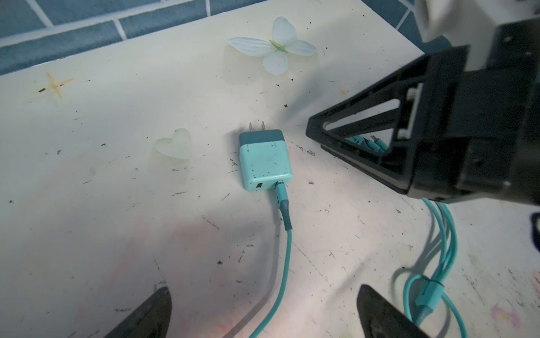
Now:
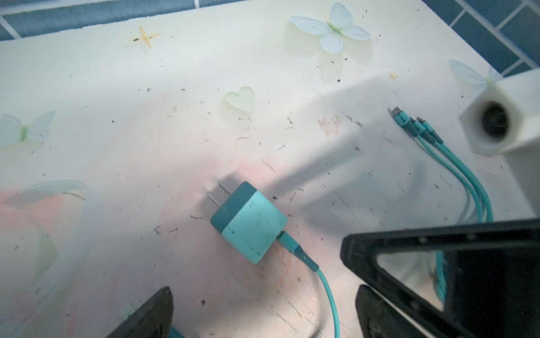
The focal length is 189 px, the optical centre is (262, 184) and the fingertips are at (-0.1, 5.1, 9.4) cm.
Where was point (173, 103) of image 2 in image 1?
[90, 164]
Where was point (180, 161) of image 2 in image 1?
[100, 239]
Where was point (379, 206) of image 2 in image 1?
[339, 248]
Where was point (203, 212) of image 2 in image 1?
[132, 301]
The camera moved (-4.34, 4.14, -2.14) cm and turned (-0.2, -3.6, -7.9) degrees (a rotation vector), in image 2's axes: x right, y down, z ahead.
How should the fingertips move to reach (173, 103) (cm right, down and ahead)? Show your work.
Match in image 1: (90, 164)
Lens distortion: small
Corrected for the turn = (90, 164) rotated by (0.2, 3.6, 7.9) degrees = (115, 143)
Shift in x = 115 - 173 = -58 px
Pixels from centre = 115 - 262 = -147 px
Depth = (focal length × move right - pixels from centre × move ahead) / shift = (189 × (-4.34) - (-147) × (-2.14)) / (-58) = (-820.26 - 314.58) / (-58) = -1134.84 / (-58) = 19.6 cm
Right of the camera ≈ -9.4 cm
Down from the camera ≈ -7.9 cm
From the fingertips = (right, down, depth) - fingertips = (-9.4, -7.9, 19.6) - (-0.1, 5.1, 9.4) = (-9.3, -13.0, 10.2) cm
Would the fingertips close on that exact spot? no
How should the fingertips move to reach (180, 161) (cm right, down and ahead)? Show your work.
Match in image 1: (100, 239)
Lens distortion: small
Corrected for the turn = (100, 239) rotated by (0.2, 3.6, 7.9) degrees = (114, 215)
Shift in x = 114 - 180 = -66 px
Pixels from centre = 114 - 262 = -148 px
Depth = (focal length × move right - pixels from centre × move ahead) / shift = (189 × (-4.34) - (-148) × (-2.14)) / (-66) = (-820.26 - 316.72) / (-66) = -1136.98 / (-66) = 17.2 cm
Right of the camera = (x - centre x) × depth / focal length = (180 - 262) × 17.2 / 189 = -7.5 cm
Down from the camera = (y - centre y) × depth / focal length = (161 - 184) × 17.2 / 189 = -2.1 cm
From the fingertips = (right, down, depth) - fingertips = (-7.5, -2.1, 17.2) - (-0.1, 5.1, 9.4) = (-7.4, -7.2, 7.8) cm
Would the fingertips close on that exact spot? no
